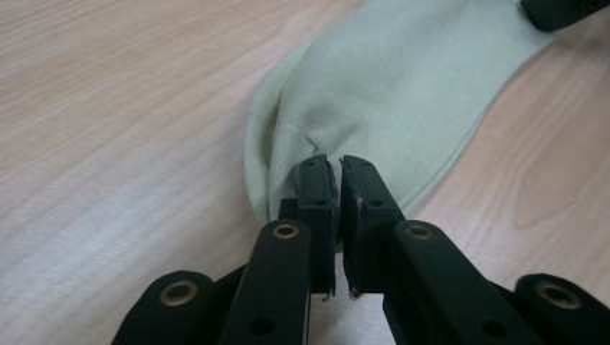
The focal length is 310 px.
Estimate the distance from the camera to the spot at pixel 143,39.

Roughly 127 millimeters.

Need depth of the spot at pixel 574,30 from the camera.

Roughly 168 millimeters.

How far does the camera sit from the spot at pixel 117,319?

Roughly 93 millimeters.

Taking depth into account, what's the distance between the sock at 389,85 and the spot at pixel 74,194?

Roughly 116 millimeters.

